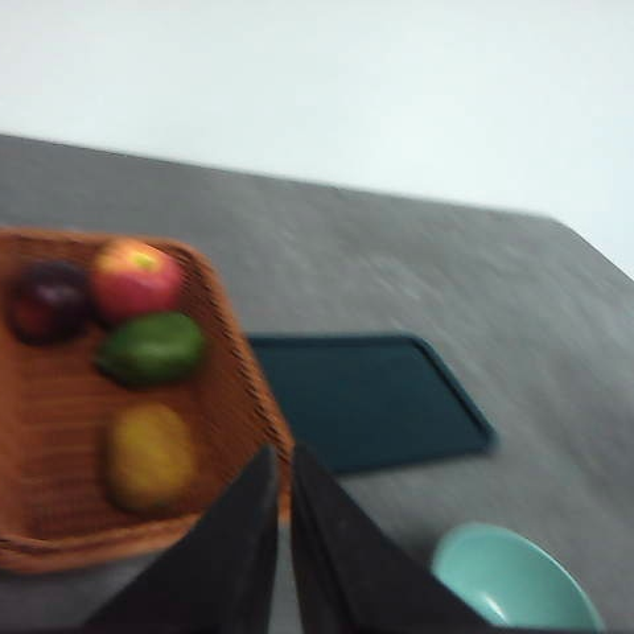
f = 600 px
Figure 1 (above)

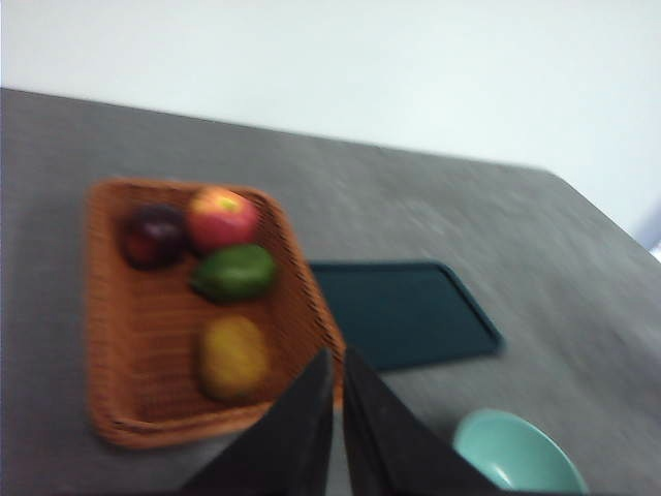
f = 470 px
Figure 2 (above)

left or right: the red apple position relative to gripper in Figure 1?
left
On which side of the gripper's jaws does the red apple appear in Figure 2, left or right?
left
